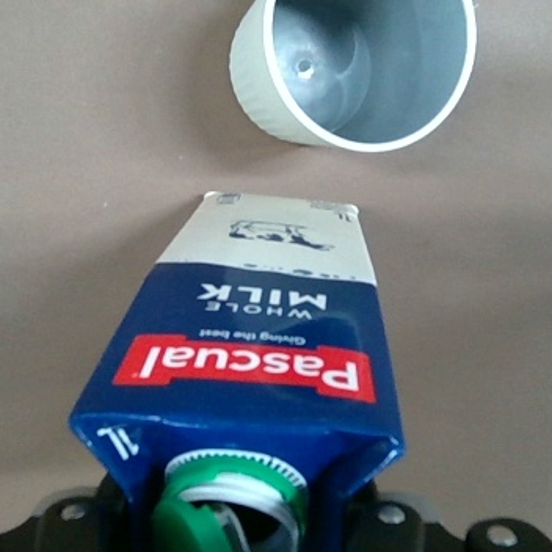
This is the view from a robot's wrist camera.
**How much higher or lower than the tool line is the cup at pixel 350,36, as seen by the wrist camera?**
About 15.9 centimetres up.

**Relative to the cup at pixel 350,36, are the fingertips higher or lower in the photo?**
The fingertips are lower in the photo.

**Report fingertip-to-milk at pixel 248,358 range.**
roughly 4.6 centimetres

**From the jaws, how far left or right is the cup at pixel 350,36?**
It's 4.3 centimetres to the right.

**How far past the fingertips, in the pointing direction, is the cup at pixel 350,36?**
About 15.5 centimetres, forward only.

